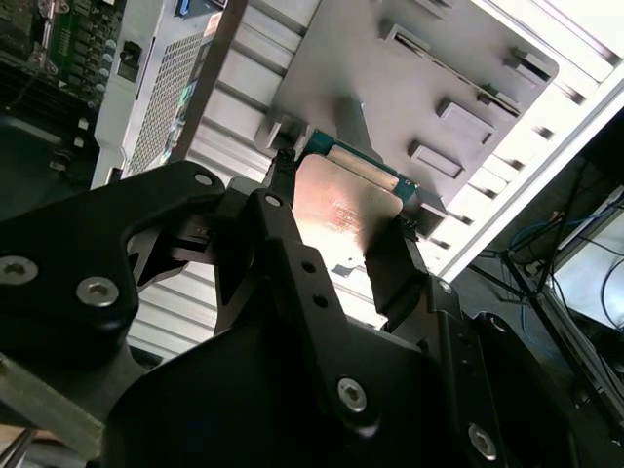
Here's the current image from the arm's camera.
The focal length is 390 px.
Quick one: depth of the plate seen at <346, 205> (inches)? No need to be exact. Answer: 6 inches
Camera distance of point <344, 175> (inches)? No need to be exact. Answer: 5 inches
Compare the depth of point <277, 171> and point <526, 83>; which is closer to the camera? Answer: point <277, 171>
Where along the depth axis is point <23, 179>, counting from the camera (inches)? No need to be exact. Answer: 13 inches
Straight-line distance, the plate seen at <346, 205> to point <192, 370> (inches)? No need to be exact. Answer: 4 inches
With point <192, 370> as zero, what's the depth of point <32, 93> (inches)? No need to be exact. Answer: 12 inches
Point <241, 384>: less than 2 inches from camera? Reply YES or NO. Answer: NO
